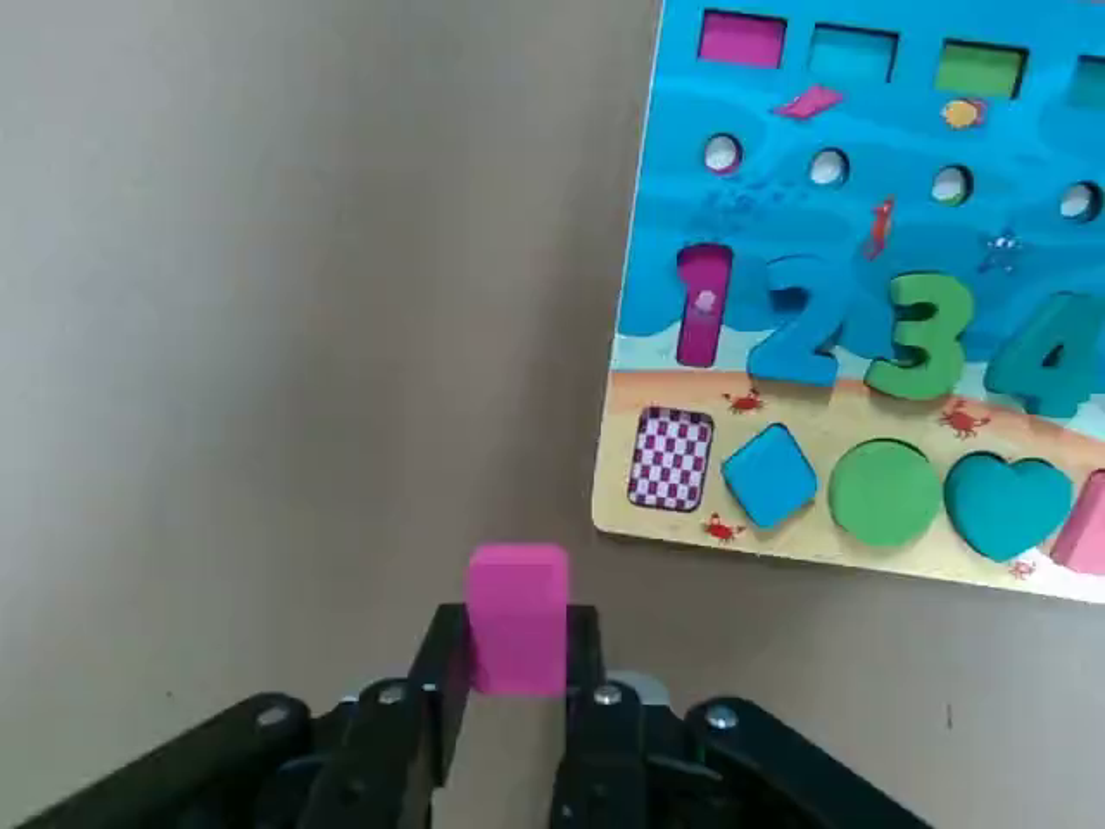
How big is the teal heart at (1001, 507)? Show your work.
Actual span ≈ 3.8 cm
Opposite edges: (946, 501), (1066, 516)
Span in the image = sqrt((1066 - 946)^2 + (516 - 501)^2) = 121 px
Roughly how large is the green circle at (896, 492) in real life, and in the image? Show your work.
Actual span ≈ 3.5 cm
Opposite edges: (829, 492), (940, 492)
Span in the image = 940 - 829 = 111 px
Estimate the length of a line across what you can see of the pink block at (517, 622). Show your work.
Actual span ≈ 3.4 cm
Opposite edges: (517, 544), (517, 695)
Span in the image = 695 - 544 = 151 px
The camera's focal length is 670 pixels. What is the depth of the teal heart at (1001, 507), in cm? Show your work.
Distance = focal length * actual span / span in the image = 670 * 3.8 / 121 = 21.0 cm
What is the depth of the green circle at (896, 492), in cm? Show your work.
Distance = focal length * actual span / span in the image = 670 * 3.5 / 111 = 21.1 cm
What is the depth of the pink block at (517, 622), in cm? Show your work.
Distance = focal length * actual span / span in the image = 670 * 3.4 / 151 = 15.1 cm
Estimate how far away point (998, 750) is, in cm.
24.0
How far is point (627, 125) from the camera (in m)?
0.208
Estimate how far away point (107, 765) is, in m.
0.261
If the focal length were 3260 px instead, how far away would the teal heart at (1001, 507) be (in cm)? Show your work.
Distance = focal length * actual span / span in the image = 3260 * 3.8 / 121 = 102.4 cm
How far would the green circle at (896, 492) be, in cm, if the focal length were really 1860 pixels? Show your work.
Distance = focal length * actual span / span in the image = 1860 * 3.5 / 111 = 58.6 cm
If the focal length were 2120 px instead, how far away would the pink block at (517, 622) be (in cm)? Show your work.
Distance = focal length * actual span / span in the image = 2120 * 3.4 / 151 = 47.7 cm
